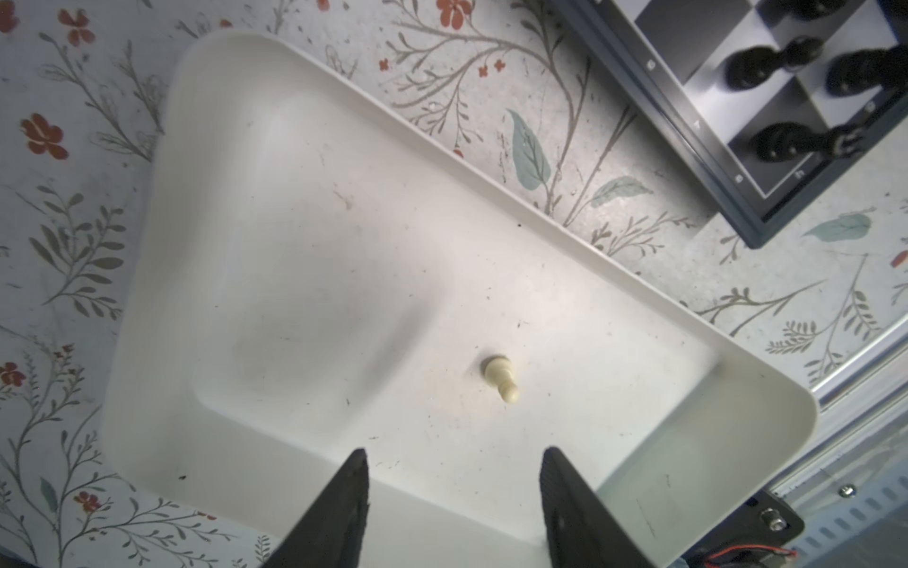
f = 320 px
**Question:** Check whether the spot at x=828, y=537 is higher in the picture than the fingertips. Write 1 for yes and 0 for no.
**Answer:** 0

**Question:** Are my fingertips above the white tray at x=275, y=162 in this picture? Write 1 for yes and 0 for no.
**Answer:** 0

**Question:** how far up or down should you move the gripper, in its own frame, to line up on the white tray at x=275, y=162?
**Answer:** 0.071 meters up

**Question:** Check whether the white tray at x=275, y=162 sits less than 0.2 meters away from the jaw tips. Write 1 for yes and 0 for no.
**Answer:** 1

